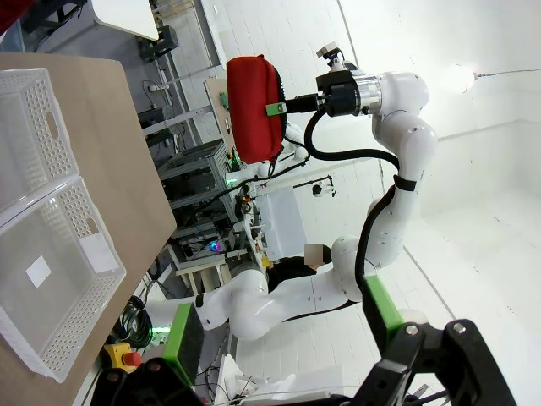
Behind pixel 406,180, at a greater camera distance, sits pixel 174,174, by 6 feet.
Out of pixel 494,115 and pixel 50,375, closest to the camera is pixel 50,375.
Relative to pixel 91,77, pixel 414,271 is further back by 9 feet.
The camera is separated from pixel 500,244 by 10 feet.
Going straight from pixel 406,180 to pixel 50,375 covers 2 feet.
